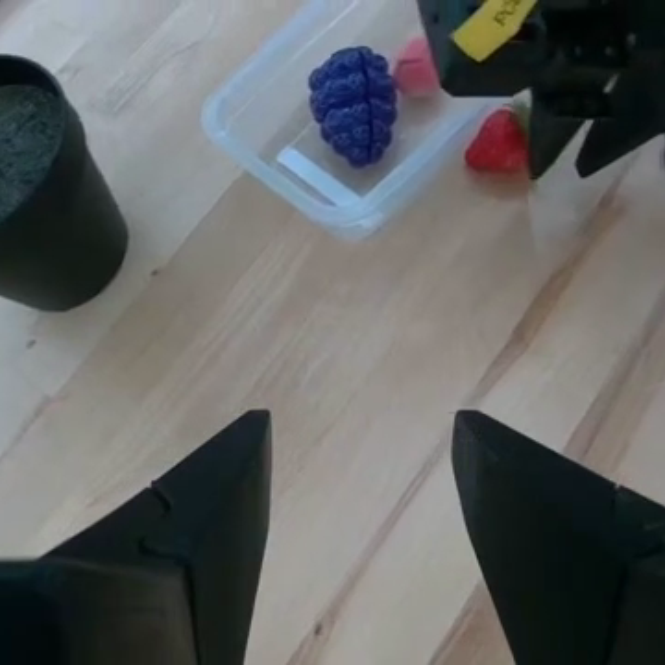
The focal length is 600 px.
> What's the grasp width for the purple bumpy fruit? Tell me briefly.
The real-world width of the purple bumpy fruit is close to 1.8 inches.
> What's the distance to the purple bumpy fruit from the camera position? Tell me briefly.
The purple bumpy fruit sits 12.4 inches from the camera.
